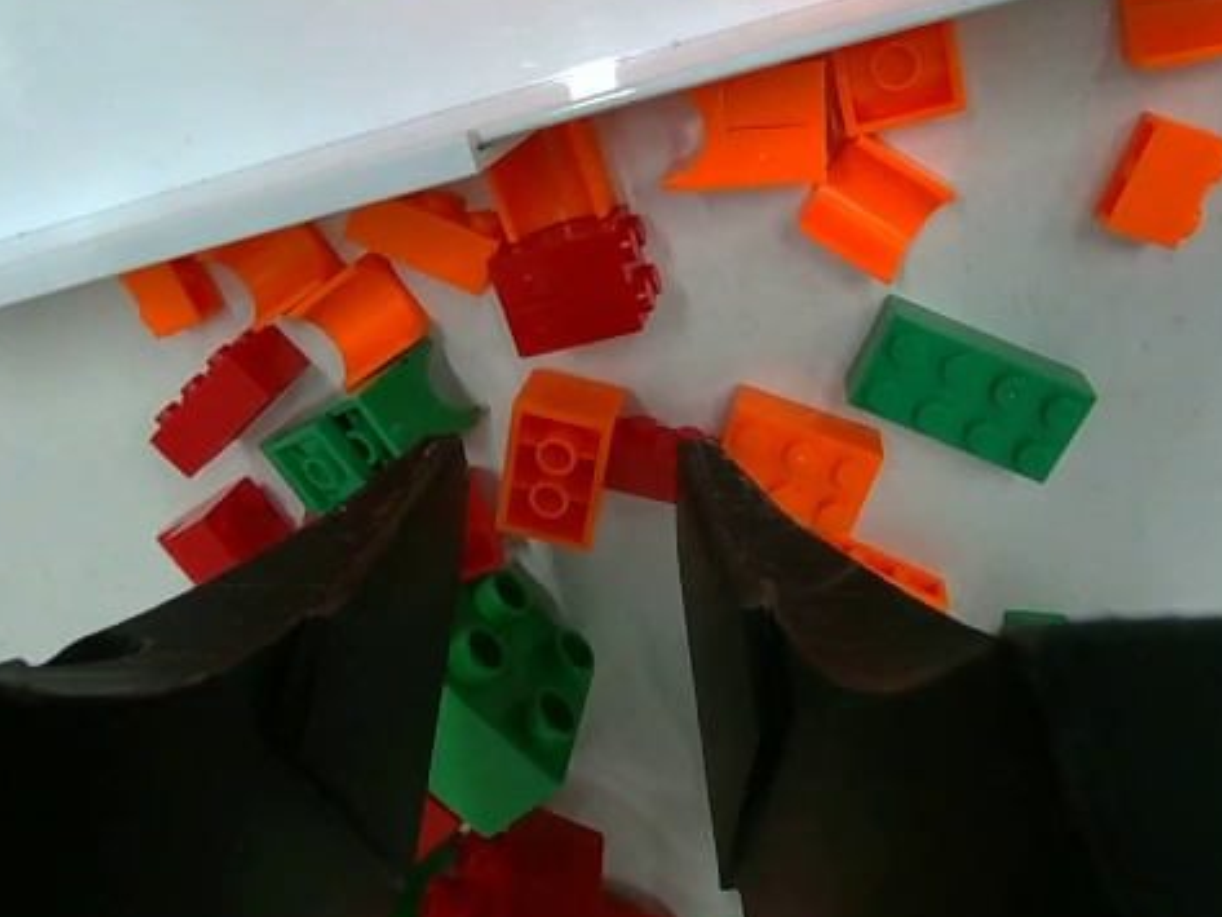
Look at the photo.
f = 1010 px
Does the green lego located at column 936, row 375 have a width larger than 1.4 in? no
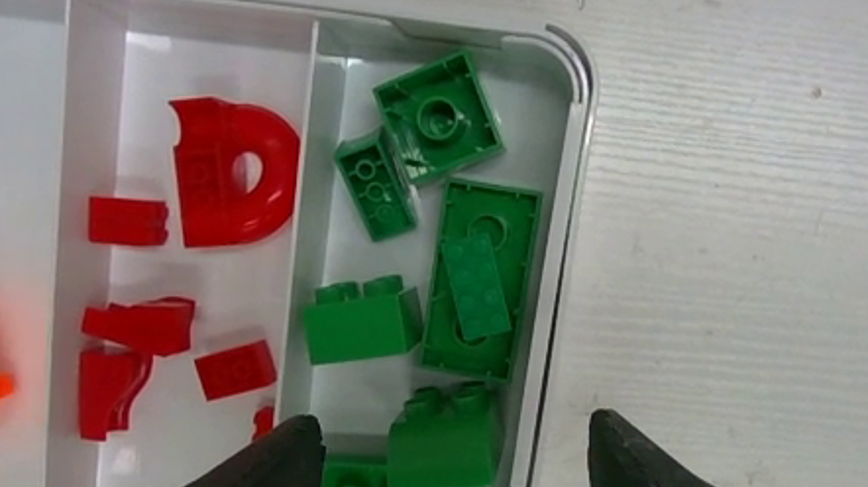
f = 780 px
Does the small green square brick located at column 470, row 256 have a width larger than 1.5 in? no
